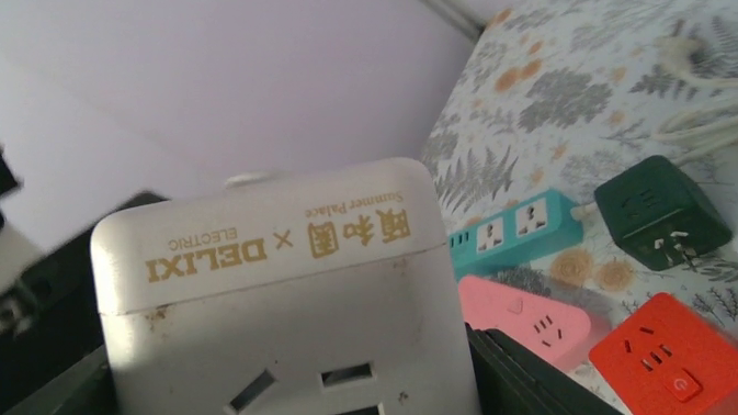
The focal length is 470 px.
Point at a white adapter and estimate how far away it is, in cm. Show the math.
Pixel: (285, 337)
Edges: (111, 366), (458, 298)
Apparent size = √((458 - 111)² + (366 - 298)²) = 354 px
True size ≈ 5.3 cm
Depth = focal length · true size / apparent size = 470 · 5.3 / 354 = 7.0 cm
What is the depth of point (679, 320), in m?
0.25
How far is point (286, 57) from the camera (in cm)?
74.3
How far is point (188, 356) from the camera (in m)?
0.07
